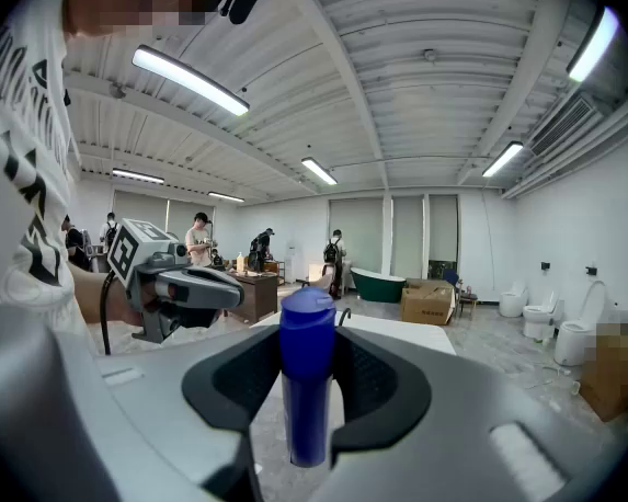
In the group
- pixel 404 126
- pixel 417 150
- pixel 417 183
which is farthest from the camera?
pixel 417 183

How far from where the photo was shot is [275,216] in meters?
5.51

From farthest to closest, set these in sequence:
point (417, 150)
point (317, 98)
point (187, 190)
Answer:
point (187, 190), point (417, 150), point (317, 98)

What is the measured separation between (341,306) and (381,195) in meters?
2.95

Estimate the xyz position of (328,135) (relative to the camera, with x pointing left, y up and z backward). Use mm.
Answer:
(-226, 1750, -2195)

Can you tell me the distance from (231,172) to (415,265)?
515.2 cm

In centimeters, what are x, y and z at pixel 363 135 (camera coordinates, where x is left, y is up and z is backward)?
(-75.1, 173.0, -213.1)

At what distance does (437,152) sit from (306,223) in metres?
3.76

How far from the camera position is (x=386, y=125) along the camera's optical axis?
186.3 centimetres

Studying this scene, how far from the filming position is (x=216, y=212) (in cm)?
513.5

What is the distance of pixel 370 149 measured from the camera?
251.5cm

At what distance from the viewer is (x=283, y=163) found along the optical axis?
3185mm

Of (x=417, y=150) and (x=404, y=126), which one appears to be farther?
(x=417, y=150)

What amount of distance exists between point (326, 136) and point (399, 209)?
274.8 cm

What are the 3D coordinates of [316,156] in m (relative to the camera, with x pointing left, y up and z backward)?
(-0.050, 1.784, -2.853)

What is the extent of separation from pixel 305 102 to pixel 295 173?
2093mm

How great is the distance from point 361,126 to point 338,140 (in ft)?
1.56

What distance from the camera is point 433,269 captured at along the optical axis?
3655mm

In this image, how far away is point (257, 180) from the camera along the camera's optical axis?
4.18 m

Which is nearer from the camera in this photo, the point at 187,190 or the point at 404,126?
the point at 404,126

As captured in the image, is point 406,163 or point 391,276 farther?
point 391,276

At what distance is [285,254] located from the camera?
5380 millimetres

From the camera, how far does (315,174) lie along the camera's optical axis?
3.74 m
